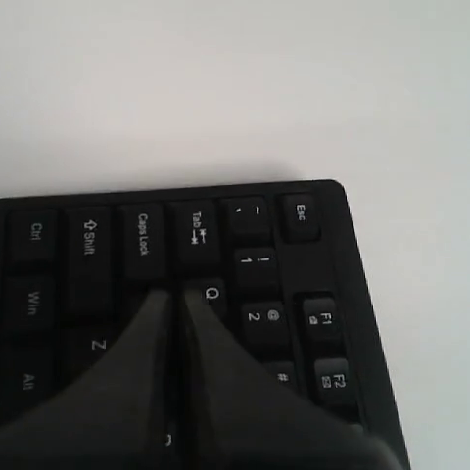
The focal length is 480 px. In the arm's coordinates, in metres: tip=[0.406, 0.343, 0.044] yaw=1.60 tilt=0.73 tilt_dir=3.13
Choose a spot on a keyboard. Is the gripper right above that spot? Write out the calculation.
Keyboard: pixel (59, 269)
Where the gripper would land: (163, 366)
Error right in the picture ≈ -0.037 m
Error up in the picture ≈ 0.030 m
Picture right, in the arm's axes = (cos(yaw), sin(yaw)) = (cos(1.60), sin(1.60)) = (-0.029, 1.000)
Picture up, in the arm's axes = (-sin(yaw), cos(yaw)) = (-1.000, -0.029)
Move = error right × picture right + error up × picture up = -0.037 × (-0.029, 1.000) + 0.030 × (-1.000, -0.029) = (-0.029, -0.038) m
Target = tip + move = (0.406, 0.343) + (-0.029, -0.038) = (0.377, 0.305) m
Length of the move = √((-0.029)² + (-0.038)²) = 0.048 m
Lined up (within 0.02 m)? 0.048 ≥ 0.02, so no
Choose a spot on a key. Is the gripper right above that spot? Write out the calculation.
Key: pixel (30, 227)
Where the gripper would land: (163, 366)
Error right in the picture ≈ -0.048 m
Error up in the picture ≈ 0.045 m
Picture right, in the arm's axes = (cos(yaw), sin(yaw)) = (cos(1.60), sin(1.60)) = (-0.029, 1.000)
Picture up, in the arm's axes = (-sin(yaw), cos(yaw)) = (-1.000, -0.029)
Move = error right × picture right + error up × picture up = -0.048 × (-0.029, 1.000) + 0.045 × (-1.000, -0.029) = (-0.044, -0.049) m
Target = tip + move = (0.406, 0.343) + (-0.044, -0.049) = (0.362, 0.294) m
Length of the move = √((-0.044)² + (-0.049)²) = 0.066 m
Lined up (within 0.02 m)? 0.066 ≥ 0.02, so no
